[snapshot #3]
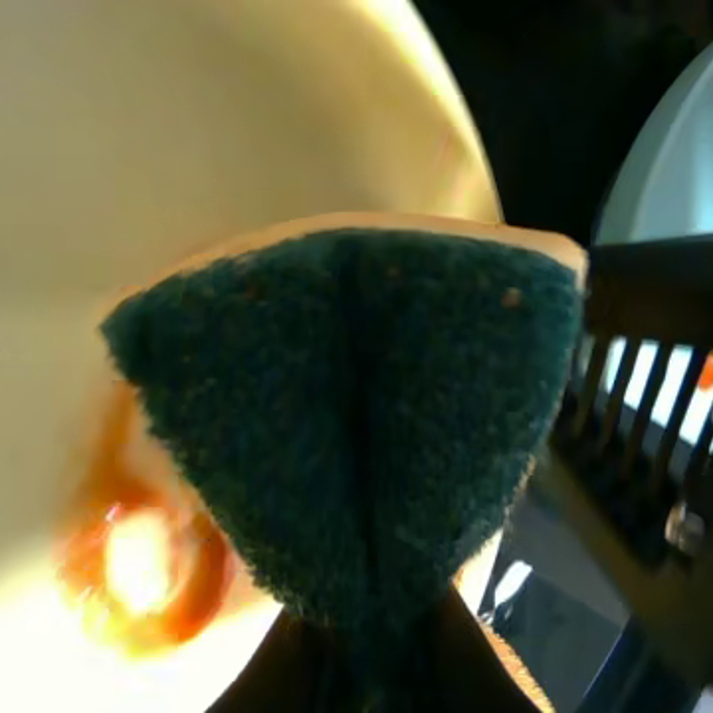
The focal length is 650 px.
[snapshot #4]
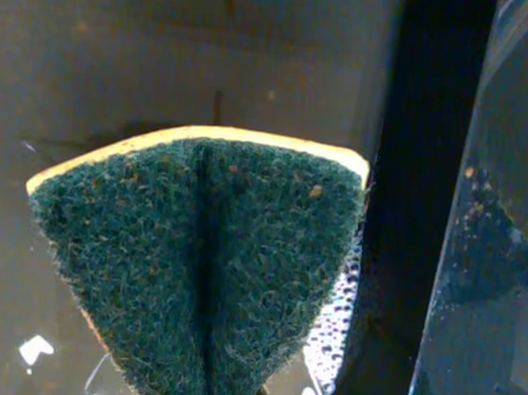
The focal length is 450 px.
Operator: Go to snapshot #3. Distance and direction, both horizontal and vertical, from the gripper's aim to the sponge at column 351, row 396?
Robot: 0.1 cm left, 3.8 cm up
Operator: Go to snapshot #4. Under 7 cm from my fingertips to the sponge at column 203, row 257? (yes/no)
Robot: Yes
